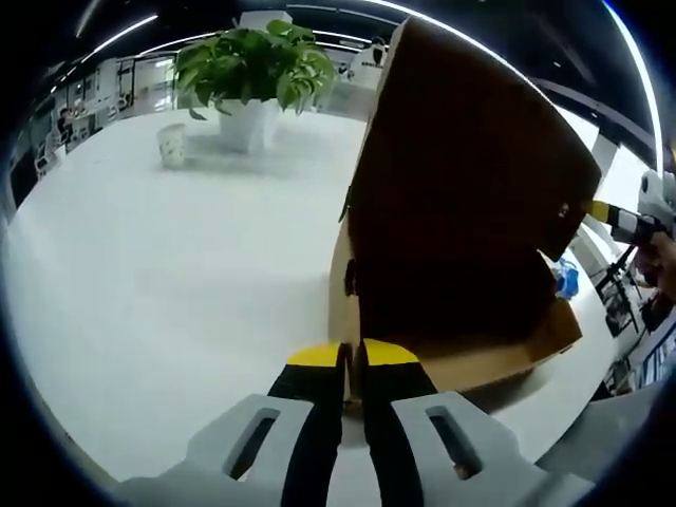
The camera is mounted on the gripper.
the brown cardboard shoe box at [465, 349]-to-potted green plant at [252, 69] depth gap = 10cm.
Euclidean the potted green plant at [252, 69]–the spot at [491, 353] = 55cm.
real distance the paper cup at [171, 144] to the white table at [160, 296] = 33cm.
3D distance between the spot at [207, 265] and the spot at [237, 372] = 13cm.
farther from lens, the white table at [160, 296] or the paper cup at [171, 144] = The paper cup.
